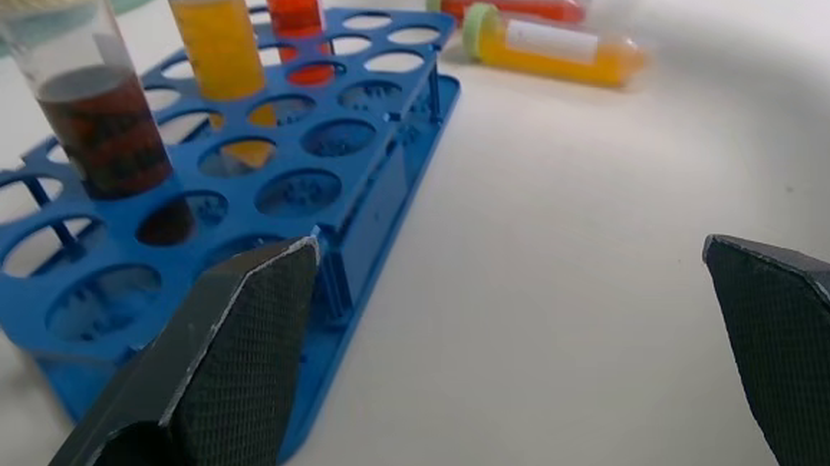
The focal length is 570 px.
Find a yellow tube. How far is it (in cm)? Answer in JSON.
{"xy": [524, 45], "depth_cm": 34.8}
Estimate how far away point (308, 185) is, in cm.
19.7
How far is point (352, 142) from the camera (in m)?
0.222
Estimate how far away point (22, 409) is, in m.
0.175
